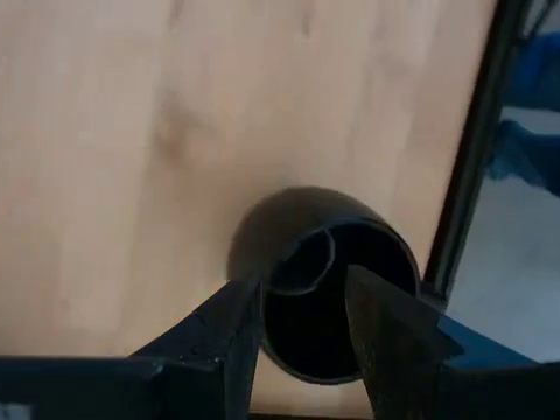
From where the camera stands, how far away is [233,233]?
0.28 meters

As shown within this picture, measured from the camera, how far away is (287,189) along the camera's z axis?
0.29m

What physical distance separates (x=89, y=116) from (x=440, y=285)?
0.30m

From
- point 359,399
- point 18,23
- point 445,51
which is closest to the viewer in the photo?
point 18,23

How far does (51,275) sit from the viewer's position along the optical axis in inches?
10.09

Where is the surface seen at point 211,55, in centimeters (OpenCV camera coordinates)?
(-4.7, -10.6, 25.8)

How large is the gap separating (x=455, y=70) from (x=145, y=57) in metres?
0.23

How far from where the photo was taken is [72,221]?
0.25 meters

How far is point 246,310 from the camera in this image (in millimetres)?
78

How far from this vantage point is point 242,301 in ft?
0.26

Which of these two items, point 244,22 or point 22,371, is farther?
point 244,22

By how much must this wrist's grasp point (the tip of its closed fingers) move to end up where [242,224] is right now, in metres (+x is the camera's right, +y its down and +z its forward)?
(-0.035, -0.009, 0.173)

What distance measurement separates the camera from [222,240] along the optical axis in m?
0.28

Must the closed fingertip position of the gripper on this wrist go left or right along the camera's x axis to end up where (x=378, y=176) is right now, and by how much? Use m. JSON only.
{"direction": "right", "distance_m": 0.072}

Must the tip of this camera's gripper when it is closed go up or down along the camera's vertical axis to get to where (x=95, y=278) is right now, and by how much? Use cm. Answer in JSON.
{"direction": "down", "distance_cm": 2.9}

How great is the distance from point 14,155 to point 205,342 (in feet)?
0.81

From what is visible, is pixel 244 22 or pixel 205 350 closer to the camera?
pixel 205 350

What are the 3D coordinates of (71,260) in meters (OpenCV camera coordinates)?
(-0.146, 0.036, 0.258)

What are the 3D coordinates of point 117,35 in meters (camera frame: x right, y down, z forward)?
(-0.106, -0.114, 0.242)

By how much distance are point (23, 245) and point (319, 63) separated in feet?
0.80

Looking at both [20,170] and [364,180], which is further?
[364,180]

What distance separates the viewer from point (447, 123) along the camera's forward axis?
30.9 cm

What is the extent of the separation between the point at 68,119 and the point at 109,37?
0.195ft

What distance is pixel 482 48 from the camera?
0.30 meters

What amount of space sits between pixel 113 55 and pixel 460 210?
0.29 m

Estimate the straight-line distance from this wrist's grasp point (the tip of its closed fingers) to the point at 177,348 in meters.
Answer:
0.06

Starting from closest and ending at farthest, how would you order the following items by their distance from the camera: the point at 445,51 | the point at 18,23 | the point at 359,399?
the point at 18,23, the point at 445,51, the point at 359,399
